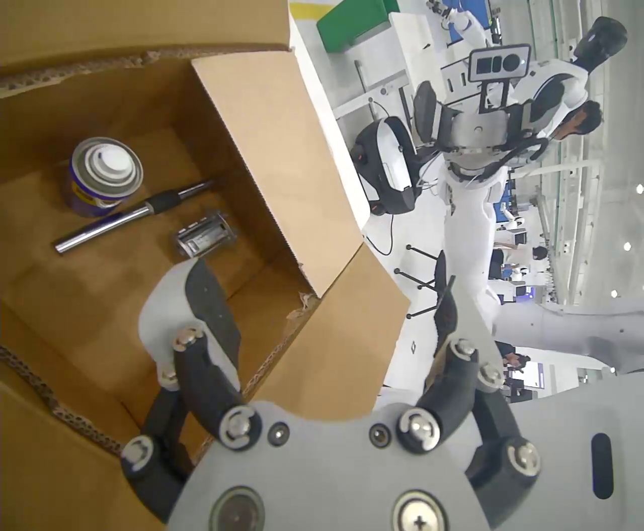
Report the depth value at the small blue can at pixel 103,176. Depth: 17.8 centimeters.
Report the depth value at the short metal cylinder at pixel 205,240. Depth: 27.8 centimeters.
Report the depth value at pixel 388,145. Depth: 166.9 centimeters.
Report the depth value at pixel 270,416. Depth: 6.0 centimeters.
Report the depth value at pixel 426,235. Depth: 322.6 centimeters.
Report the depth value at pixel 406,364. Depth: 261.3 centimeters.
